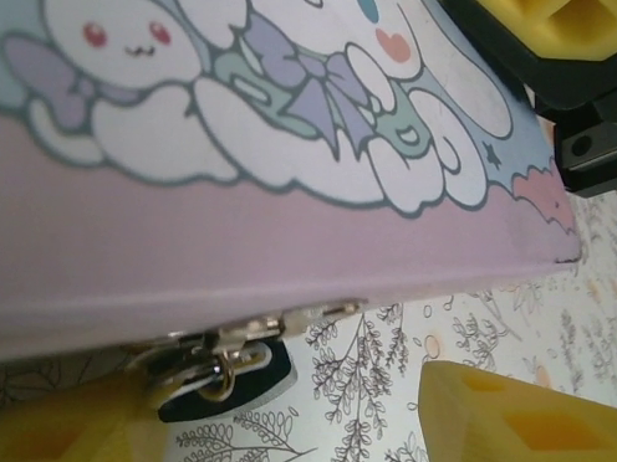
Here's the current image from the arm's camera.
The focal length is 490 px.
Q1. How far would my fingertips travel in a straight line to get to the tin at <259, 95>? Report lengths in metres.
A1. Close to 0.064 m.

